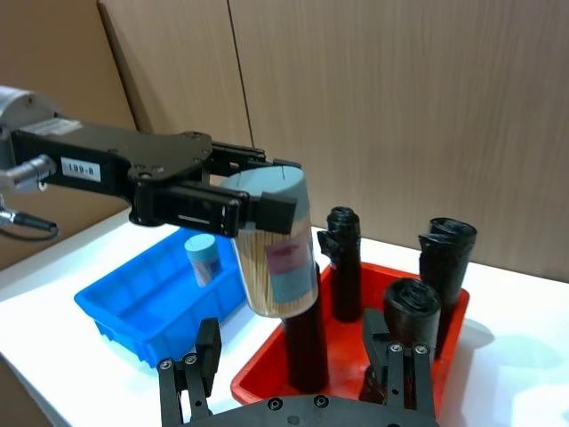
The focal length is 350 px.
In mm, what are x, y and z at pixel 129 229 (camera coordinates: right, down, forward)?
(-366, 36, 833)

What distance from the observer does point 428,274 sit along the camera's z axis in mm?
380

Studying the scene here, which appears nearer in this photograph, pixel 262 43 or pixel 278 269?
pixel 278 269

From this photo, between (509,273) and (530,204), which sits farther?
(509,273)

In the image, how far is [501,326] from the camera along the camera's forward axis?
447 mm

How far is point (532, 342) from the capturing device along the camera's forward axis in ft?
1.38

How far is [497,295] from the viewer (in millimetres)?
495

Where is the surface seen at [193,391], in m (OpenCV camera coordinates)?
(-0.032, 0.064, 0.125)

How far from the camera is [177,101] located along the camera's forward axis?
0.80 meters

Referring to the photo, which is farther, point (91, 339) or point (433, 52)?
point (91, 339)

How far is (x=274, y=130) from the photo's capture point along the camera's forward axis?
679 millimetres

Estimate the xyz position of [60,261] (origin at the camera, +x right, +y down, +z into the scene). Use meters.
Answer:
(-0.473, 0.100, 0.738)

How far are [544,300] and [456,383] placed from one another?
0.20 metres

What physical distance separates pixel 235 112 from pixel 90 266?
429 mm

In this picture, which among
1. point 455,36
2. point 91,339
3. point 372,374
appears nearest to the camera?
point 372,374

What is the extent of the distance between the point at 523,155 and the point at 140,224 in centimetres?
49.1

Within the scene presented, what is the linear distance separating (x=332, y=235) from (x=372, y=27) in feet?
1.01

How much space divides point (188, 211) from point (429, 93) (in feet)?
1.47

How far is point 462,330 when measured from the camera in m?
0.45

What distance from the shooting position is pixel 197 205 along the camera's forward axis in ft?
0.52

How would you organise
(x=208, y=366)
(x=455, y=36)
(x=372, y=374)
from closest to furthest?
(x=208, y=366), (x=372, y=374), (x=455, y=36)

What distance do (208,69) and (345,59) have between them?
0.991 ft

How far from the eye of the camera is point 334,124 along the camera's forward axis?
59.8 centimetres
